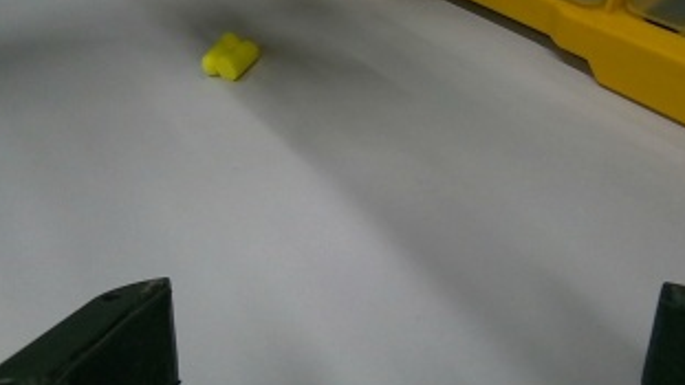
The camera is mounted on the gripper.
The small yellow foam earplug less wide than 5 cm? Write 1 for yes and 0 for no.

1

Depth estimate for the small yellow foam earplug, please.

Roughly 24.2 cm from the viewpoint.

